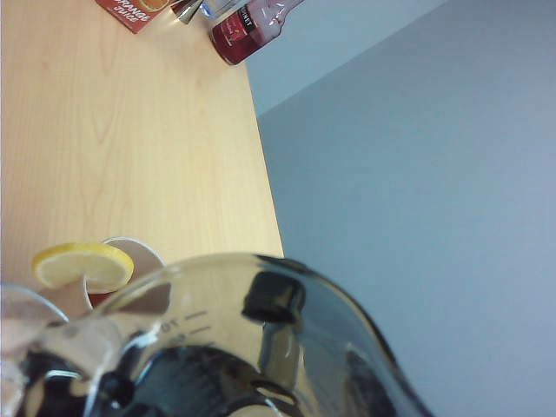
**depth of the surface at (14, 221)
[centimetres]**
Close to 32.1 cm.

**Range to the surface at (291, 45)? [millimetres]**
It's roughly 2083 mm from the lens.

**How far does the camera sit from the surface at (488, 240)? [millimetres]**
It's 1460 mm away.

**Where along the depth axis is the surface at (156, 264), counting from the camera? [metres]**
Estimated at 0.310 m.

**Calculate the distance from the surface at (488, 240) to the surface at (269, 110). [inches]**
My estimate is 58.0 in.

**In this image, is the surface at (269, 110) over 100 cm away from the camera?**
Yes

